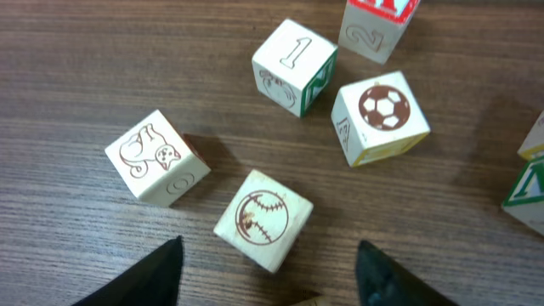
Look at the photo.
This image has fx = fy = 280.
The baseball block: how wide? 2.9 cm
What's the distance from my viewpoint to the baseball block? 10.9 cm
